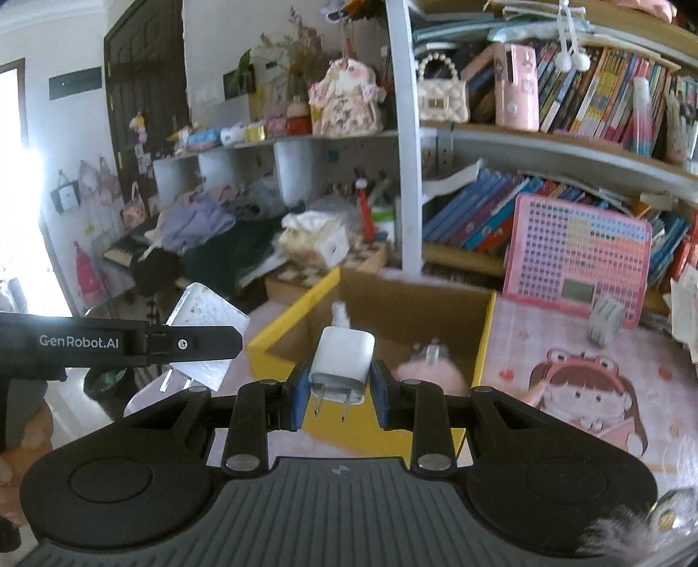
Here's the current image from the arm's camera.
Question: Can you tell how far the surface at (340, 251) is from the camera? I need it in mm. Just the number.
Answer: 676

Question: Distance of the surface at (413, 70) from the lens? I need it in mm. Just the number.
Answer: 515

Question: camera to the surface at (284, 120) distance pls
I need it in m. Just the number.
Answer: 0.805

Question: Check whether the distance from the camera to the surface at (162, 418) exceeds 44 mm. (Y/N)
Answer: Y

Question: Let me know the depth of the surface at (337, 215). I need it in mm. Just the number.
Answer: 776

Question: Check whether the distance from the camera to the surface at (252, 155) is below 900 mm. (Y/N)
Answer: N

